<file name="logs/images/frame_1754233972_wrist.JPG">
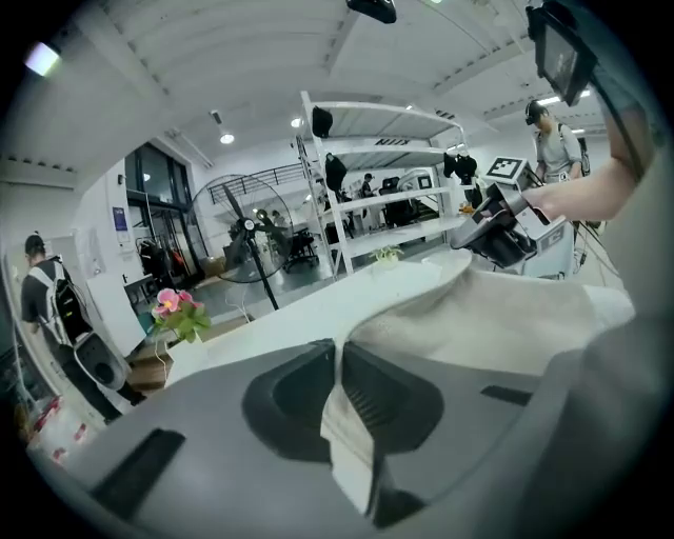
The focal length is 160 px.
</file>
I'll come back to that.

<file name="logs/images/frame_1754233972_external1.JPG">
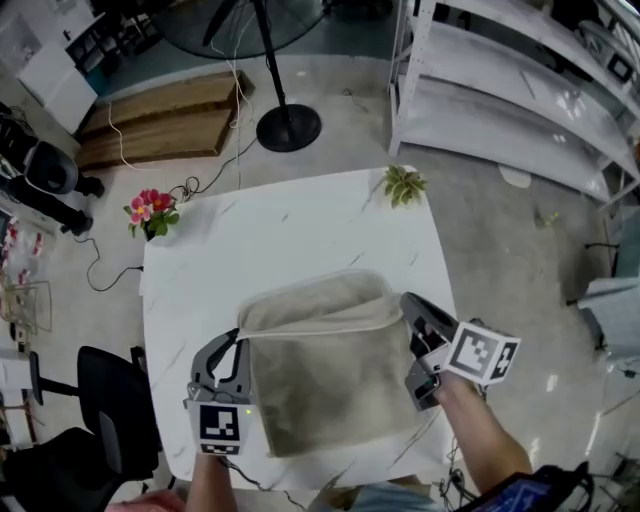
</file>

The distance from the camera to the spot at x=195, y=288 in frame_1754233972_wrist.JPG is 3.23 metres.
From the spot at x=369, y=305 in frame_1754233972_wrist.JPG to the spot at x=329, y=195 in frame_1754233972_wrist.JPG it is 0.95 metres.
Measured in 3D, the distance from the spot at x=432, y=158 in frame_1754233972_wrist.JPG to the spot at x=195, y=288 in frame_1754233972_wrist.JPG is 5.33 metres.
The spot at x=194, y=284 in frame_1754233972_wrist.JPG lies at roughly 3.53 metres from the camera.
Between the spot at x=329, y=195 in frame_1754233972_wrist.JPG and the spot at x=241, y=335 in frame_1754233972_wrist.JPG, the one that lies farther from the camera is the spot at x=329, y=195 in frame_1754233972_wrist.JPG.
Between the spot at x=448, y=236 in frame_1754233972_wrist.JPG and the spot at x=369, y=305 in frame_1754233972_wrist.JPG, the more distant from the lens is the spot at x=448, y=236 in frame_1754233972_wrist.JPG.
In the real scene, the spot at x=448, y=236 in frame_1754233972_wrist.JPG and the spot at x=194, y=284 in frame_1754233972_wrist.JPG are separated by 5.95 metres, point to point.
